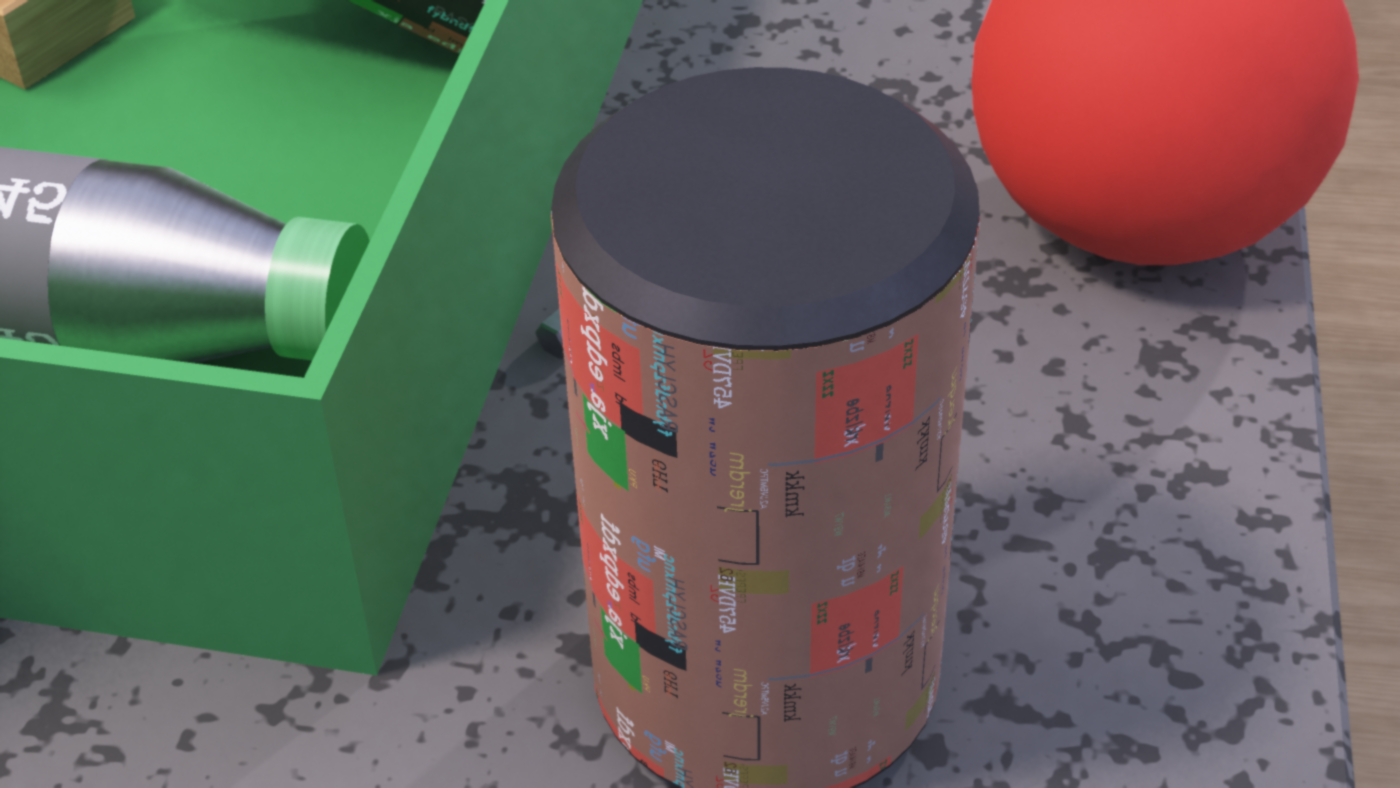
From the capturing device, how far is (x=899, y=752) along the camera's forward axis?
397 millimetres

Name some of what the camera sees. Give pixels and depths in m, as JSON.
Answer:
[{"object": "can", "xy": [766, 419], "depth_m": 0.322}]

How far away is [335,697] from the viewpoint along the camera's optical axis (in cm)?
41.6

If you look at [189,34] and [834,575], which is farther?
[189,34]

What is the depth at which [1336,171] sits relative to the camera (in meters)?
1.65

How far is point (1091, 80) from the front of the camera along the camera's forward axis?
0.45m

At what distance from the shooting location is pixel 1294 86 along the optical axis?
17.71 inches

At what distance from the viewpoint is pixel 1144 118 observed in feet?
1.47

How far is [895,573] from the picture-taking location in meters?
0.36

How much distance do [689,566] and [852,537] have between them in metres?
0.03

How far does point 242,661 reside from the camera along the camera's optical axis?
42.3 centimetres

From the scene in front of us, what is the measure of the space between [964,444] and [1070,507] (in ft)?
0.09

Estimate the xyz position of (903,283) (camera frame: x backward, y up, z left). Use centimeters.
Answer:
(-31.6, 1.6, -3.0)

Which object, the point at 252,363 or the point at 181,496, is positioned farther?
the point at 252,363

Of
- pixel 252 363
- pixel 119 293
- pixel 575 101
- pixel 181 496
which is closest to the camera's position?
pixel 181 496

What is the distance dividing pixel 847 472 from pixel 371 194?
0.726ft

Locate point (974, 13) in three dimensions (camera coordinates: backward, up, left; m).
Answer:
(-0.573, 0.100, -0.072)

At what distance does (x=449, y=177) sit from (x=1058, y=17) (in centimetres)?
13.4
